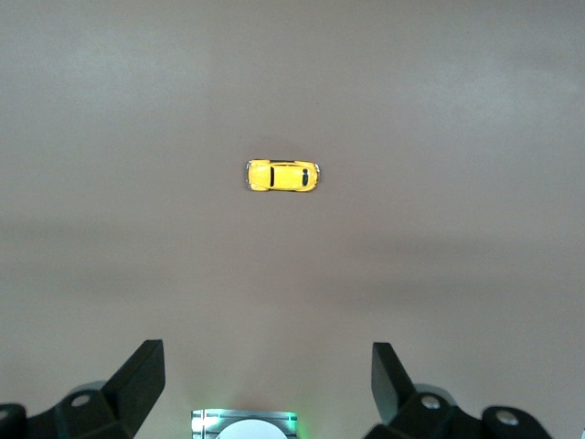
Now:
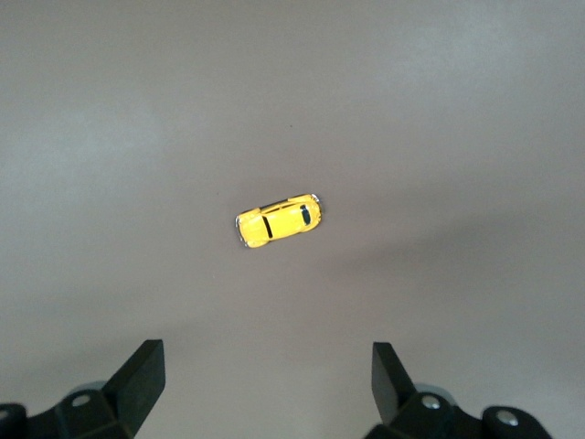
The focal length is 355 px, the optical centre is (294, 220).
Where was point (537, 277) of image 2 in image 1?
[468, 292]
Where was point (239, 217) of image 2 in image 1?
[251, 161]
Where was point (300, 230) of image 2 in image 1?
[296, 189]
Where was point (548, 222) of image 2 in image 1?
[490, 251]
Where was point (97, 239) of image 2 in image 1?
[129, 140]
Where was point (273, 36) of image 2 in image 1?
[328, 26]
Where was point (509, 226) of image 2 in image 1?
[460, 243]
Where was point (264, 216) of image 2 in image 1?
[272, 167]
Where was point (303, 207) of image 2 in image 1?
[305, 171]
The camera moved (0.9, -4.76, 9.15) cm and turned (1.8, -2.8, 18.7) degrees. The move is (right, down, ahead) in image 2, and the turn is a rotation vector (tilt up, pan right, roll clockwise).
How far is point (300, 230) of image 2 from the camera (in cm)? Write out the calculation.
Match in image 1: (296, 189)
Lens distortion: small
Corrected for the turn = (296, 189) rotated by (-1.8, 2.8, -18.7) degrees = (305, 198)
Parallax in y = 198 - 230 = -32 px
Pixels from centre = 198 - 220 = -22 px
Depth = (focal length · move down - pixels from centre · move ahead) / parallax = (355 · (-4.76) - (-22) · 9.15) / (-32) = (-1689.8 - (-201.3)) / (-32) = -1488.5 / (-32) = 46.5 cm
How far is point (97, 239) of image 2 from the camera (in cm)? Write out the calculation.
Match in image 1: (129, 140)
Lens distortion: small
Corrected for the turn = (129, 140) rotated by (-1.8, 2.8, -18.7) degrees = (135, 206)
Parallax in x = 135 - 97 = 38 px
Pixels from centre = 135 - 294 = -159 px
Depth = (focal length · move right - pixels from centre · move ahead) / parallax = (355 · 0.9 - (-159) · 9.15) / 38 = (319.5 - (-1454.85)) / 38 = 1774.35 / 38 = 46.7 cm
